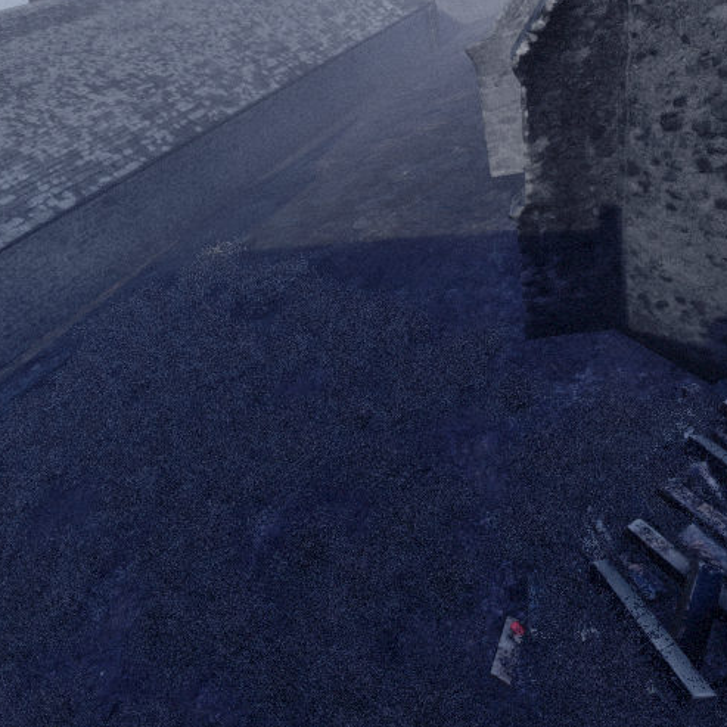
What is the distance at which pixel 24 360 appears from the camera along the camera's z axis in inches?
576

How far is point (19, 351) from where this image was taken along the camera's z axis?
1526cm

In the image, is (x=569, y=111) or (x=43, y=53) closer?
(x=569, y=111)

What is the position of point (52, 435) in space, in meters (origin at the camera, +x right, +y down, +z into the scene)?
(-6.64, 1.56, 9.91)

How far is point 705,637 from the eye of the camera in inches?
153

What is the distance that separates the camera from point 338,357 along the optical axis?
876 centimetres

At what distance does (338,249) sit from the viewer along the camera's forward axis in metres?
13.5

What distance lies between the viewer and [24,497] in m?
8.59

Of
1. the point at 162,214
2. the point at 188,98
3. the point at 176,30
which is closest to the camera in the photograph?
the point at 162,214

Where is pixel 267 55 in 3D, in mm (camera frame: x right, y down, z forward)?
(-4931, -15724, 24844)

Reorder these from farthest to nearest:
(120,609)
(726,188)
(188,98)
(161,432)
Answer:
(188,98), (161,432), (120,609), (726,188)

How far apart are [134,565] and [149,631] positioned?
1.07 m

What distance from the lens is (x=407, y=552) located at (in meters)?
5.31

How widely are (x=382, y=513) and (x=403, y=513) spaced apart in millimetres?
319

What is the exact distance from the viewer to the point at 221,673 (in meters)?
5.02

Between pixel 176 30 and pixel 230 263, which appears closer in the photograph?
pixel 230 263

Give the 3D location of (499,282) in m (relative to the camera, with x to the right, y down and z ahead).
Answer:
(2.74, -1.62, 9.68)

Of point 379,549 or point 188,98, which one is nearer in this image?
point 379,549

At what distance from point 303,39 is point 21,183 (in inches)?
712

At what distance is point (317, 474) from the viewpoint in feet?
22.1

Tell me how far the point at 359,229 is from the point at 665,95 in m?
9.76

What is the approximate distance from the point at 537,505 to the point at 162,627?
4.80 m

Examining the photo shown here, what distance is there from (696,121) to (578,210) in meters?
1.72
